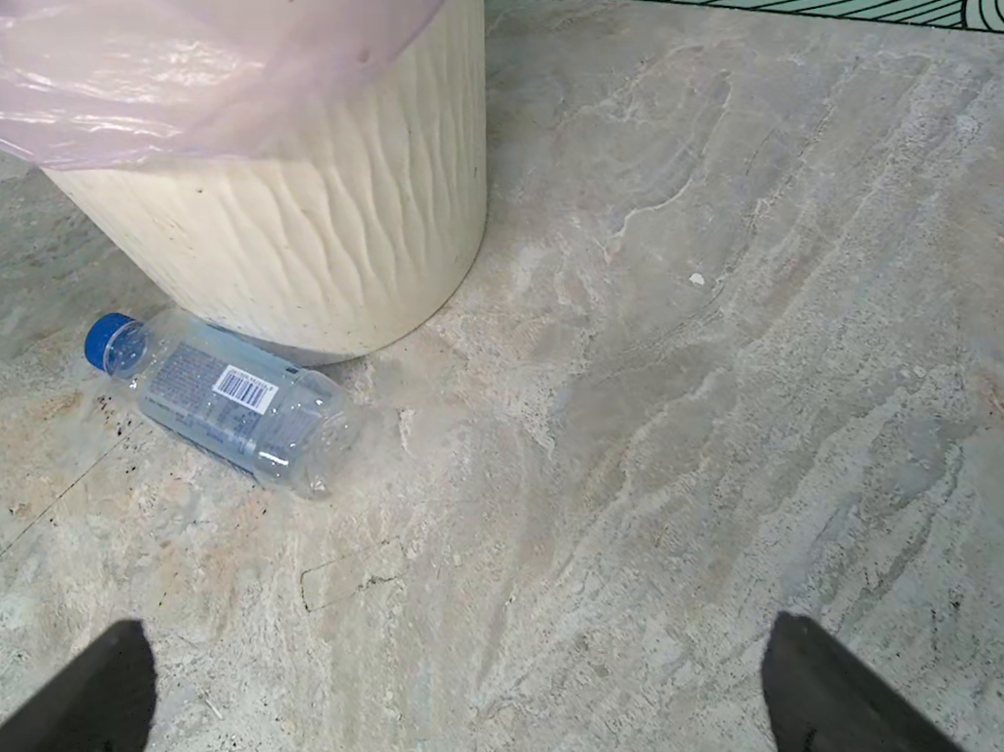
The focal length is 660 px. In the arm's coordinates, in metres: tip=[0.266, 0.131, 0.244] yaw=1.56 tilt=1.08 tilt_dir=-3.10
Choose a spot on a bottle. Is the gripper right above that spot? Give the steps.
Bottle: at (264, 413)
Where the gripper would land: (505, 733)
Error right in the image ≈ -0.109 m
Error up in the image ≈ 0.123 m
Image right, in the arm's axes = (cos(yaw), sin(yaw)) = (cos(1.56), sin(1.56)) = (0.011, 1.000)
Image up, in the arm's axes = (-sin(yaw), cos(yaw)) = (-1.000, 0.011)
Move = error right × image right + error up × image up = -0.109 × (0.011, 1.000) + 0.123 × (-1.000, 0.011) = (-0.124, -0.108) m
New position = tip + move = (0.266, 0.131) + (-0.124, -0.108) = (0.142, 0.023) m
Distance to move = √((-0.124)² + (-0.108)²) = 0.164 m
Lined up (within 0.02 m)? 0.164 ≥ 0.02, so no
